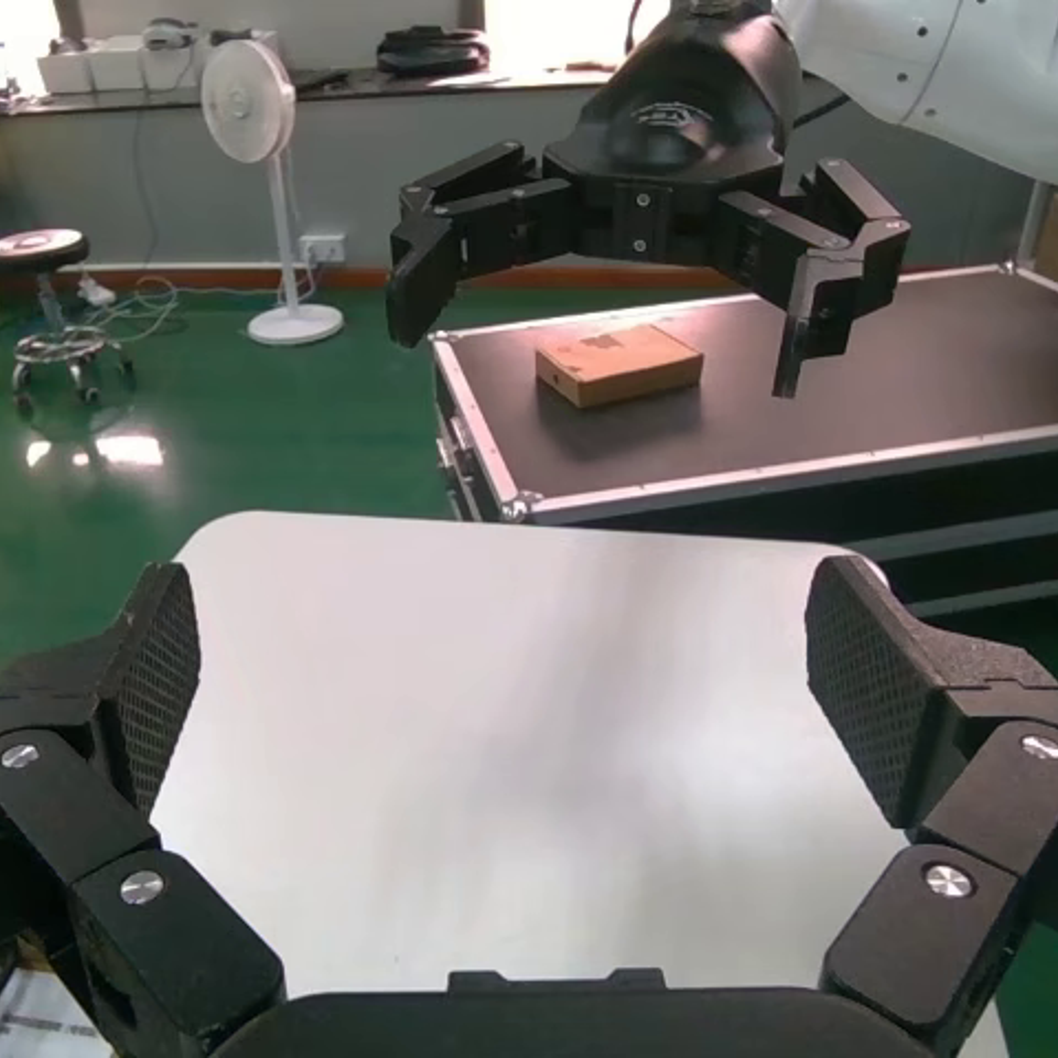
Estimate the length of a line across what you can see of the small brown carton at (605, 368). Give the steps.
Physical size ≈ 26.2 cm
Endpoints: (544, 381), (697, 350)
Size in pixels = √((697 − 544)² + (381 − 350)²) = 156 px
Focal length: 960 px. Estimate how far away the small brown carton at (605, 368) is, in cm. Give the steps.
Depth = focal length × physical size ÷ size in pixels = 960 × 26.2 ÷ 156 = 161.2 cm
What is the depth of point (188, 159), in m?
3.581
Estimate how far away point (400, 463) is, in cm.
259.1
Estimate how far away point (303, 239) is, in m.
3.513
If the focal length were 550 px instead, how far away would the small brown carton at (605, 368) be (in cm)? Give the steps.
Depth = focal length × physical size ÷ size in pixels = 550 × 26.2 ÷ 156 = 92.4 cm
